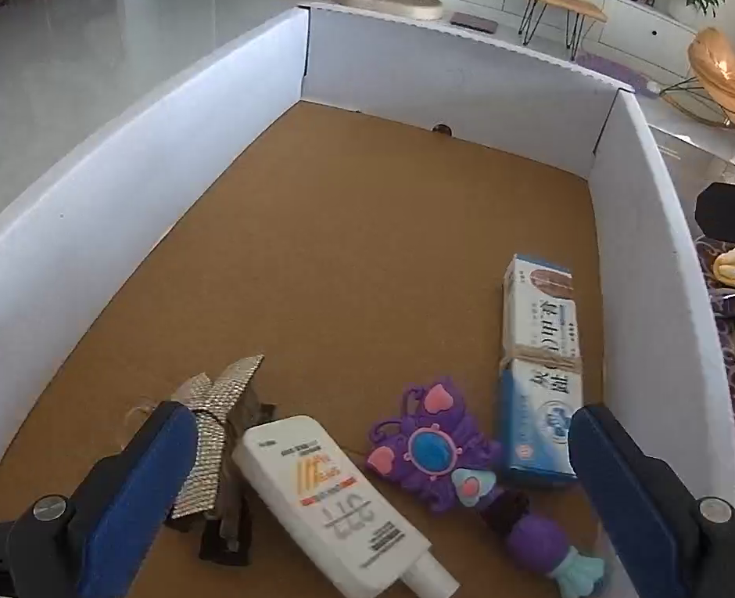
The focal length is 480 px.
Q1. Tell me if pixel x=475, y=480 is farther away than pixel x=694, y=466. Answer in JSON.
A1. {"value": true}

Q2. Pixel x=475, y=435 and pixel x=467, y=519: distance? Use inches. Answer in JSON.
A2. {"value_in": 1.7}

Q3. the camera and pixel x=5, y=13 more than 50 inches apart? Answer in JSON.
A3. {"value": true}

